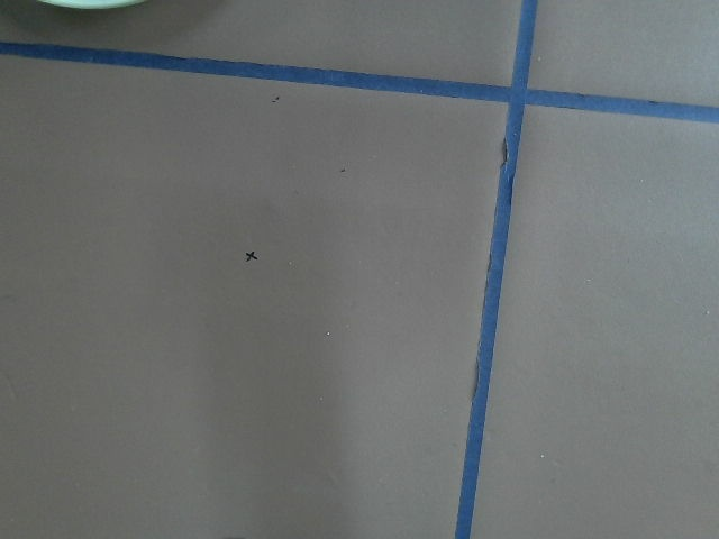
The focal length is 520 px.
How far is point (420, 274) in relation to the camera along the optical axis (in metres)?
0.35

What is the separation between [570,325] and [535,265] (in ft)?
0.15

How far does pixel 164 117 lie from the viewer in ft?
1.15

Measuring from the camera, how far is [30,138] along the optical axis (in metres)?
0.35

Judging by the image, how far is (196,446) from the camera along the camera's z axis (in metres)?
0.36

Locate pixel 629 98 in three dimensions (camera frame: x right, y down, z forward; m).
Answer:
(0.176, -0.111, 0.339)

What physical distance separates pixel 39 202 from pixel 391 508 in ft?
1.06

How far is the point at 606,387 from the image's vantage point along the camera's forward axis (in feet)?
1.15

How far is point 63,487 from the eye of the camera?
369 mm

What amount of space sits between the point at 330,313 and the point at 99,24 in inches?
9.84

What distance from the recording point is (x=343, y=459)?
36.1cm

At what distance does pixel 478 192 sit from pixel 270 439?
8.72 inches

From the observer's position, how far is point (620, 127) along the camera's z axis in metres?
0.34

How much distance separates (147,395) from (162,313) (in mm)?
59

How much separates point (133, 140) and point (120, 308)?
0.12 meters

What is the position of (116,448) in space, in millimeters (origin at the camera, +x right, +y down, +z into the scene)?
(-172, 128, 366)

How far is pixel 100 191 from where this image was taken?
1.166ft

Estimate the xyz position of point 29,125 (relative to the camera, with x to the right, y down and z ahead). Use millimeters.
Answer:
(-227, -98, 354)
